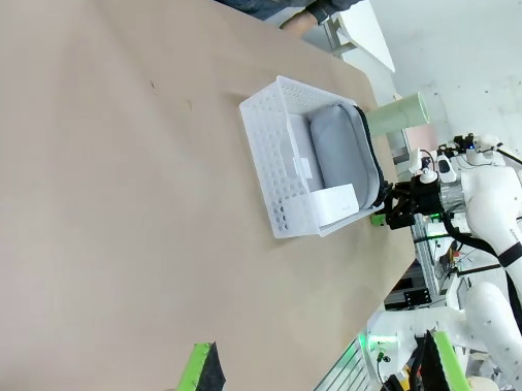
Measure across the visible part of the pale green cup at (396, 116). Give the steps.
Physical span ≈ 7.5 cm
Opposite edges: (392, 102), (401, 130)
Apparent span = √((401 - 392)² + (130 - 102)²) = 29 px
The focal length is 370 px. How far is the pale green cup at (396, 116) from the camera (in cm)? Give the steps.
Distance = focal length × physical span / apparent span = 370 × 7.5 / 29 = 95.7 cm
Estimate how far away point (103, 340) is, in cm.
27.2
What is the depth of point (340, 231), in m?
0.678
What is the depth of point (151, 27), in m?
0.367
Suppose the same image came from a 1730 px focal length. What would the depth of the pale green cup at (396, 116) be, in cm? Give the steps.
Distance = focal length × physical span / apparent span = 1730 × 7.5 / 29 = 447.4 cm
